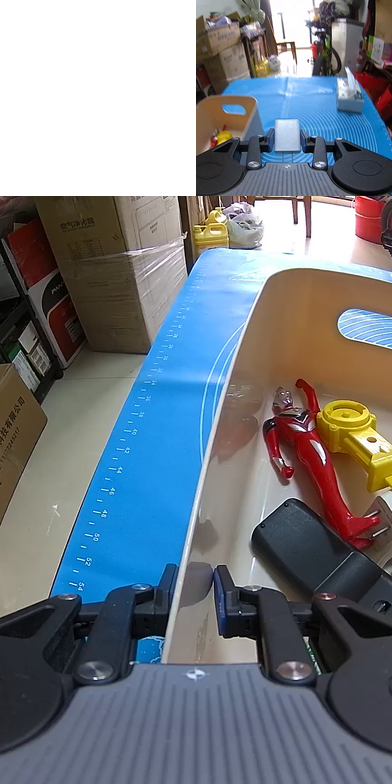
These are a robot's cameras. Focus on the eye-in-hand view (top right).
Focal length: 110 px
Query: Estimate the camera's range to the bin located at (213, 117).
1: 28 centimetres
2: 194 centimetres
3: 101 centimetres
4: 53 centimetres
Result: 1
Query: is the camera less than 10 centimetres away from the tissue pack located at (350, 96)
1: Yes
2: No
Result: 2
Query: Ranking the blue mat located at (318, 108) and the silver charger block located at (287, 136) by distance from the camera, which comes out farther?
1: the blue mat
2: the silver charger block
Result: 1
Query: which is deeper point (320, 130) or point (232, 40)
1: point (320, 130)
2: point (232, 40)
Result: 2
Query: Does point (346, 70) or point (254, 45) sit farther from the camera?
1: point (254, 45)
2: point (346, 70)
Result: 1
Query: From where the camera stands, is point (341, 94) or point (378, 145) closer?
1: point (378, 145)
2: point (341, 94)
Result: 1
